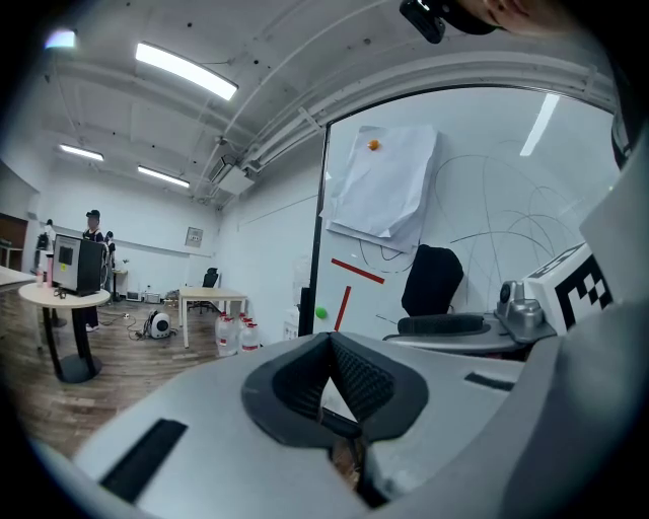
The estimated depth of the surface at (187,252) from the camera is 332.3 cm.
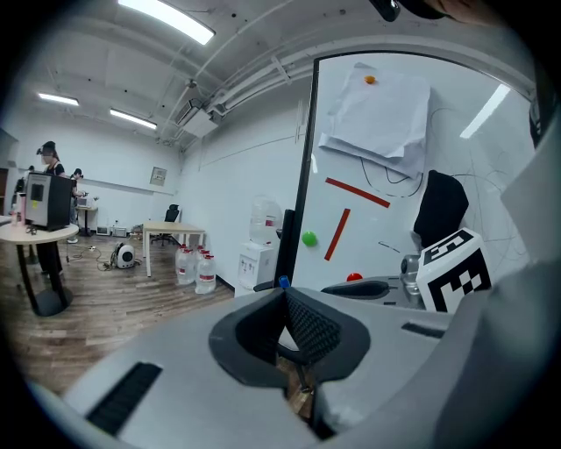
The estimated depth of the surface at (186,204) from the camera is 290.7 cm.
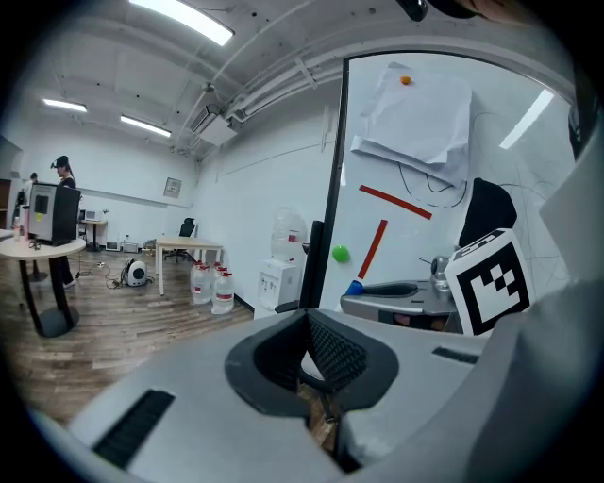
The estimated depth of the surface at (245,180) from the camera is 202.7 cm.
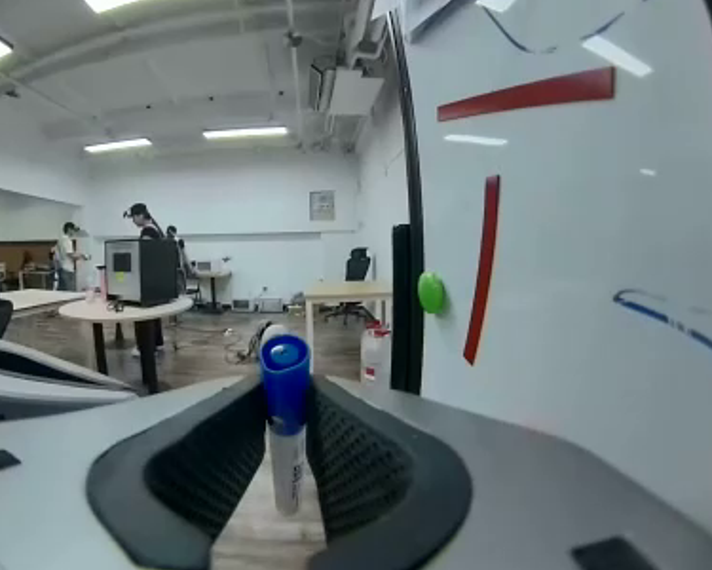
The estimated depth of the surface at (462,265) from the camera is 17.8 cm.
